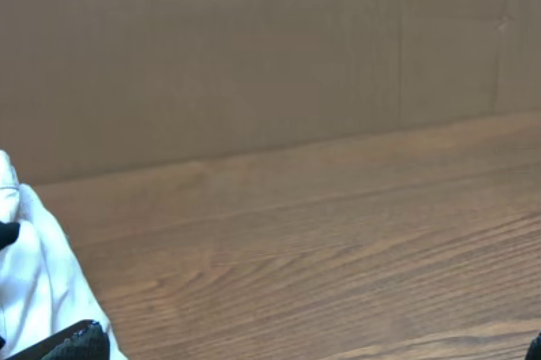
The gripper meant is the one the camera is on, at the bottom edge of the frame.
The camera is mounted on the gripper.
How much approach distance remains between the fingertips and the cream garment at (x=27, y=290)?
1) 16.7 cm 2) 6.9 cm 3) 26.0 cm 4) 10.7 cm
-> 1
You're trying to reach the cream garment. Move left or right?
1) left 2) right
-> 1
